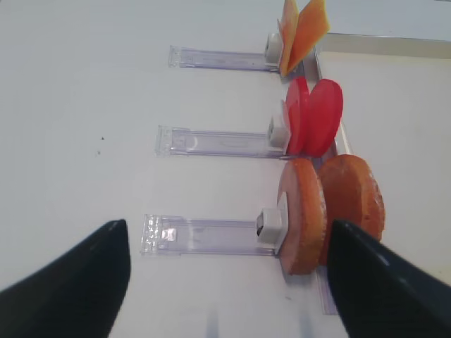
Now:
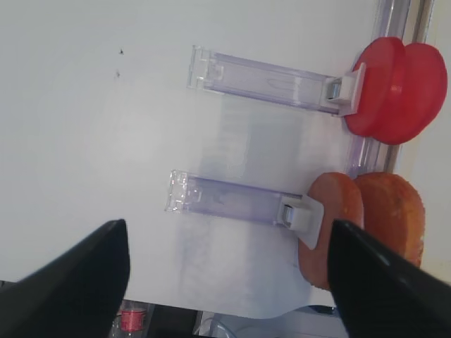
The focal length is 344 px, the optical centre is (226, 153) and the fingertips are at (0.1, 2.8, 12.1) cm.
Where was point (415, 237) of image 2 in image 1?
[365, 176]
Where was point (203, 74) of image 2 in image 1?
[169, 144]
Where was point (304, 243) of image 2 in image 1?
[282, 243]
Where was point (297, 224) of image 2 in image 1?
[269, 224]
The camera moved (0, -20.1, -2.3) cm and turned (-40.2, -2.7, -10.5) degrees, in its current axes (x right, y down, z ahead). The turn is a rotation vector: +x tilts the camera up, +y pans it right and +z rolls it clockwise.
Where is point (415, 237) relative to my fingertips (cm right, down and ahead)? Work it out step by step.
In image 1: (365, 176)
Lens distortion: small
With the camera's turn undone = (365, 176) rotated by (40.2, 2.7, 10.5) degrees = (434, -64)
Shift in y = -64 - 237 = -301 px
Pixels from centre = -64 - 153 = -217 px
Depth = (focal length * move down - pixels from centre * move ahead) / shift = (344 * (-20.1) - (-217) * (-2.3)) / (-301) = (-6914.4 - 499.1) / (-301) = -7413.5 / (-301) = 24.6 cm
Right of the camera ≈ 13.3 cm
Down from the camera ≈ 5.9 cm
From the fingertips = (right, down, depth) - fingertips = (13.3, 5.9, 24.6) - (0.1, 2.8, 12.1) = (13.2, 3.1, 12.5) cm
If I closed now, would that point be between the fingertips? no
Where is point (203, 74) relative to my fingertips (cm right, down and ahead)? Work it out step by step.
In image 1: (169, 144)
Lens distortion: small
With the camera's turn undone = (169, 144) rotated by (40.2, 2.7, 10.5) degrees = (201, -165)
Shift in y = -165 - 74 = -239 px
Pixels from centre = -165 - 153 = -318 px
Depth = (focal length * move down - pixels from centre * move ahead) / shift = (344 * (-20.1) - (-318) * (-2.3)) / (-239) = (-6914.4 - 731.4) / (-239) = -7645.8 / (-239) = 32.0 cm
Right of the camera = (x - centre x) * depth / focal length = (203 - 226) * 32.0 / 344 = -2.1 cm
Down from the camera = (y - centre y) * depth / focal length = (74 - 153) * 32.0 / 344 = -7.3 cm
From the fingertips = (right, down, depth) - fingertips = (-2.1, -7.3, 32.0) - (0.1, 2.8, 12.1) = (-2.2, -10.1, 19.9) cm
If I closed now, would that point be between the fingertips? no
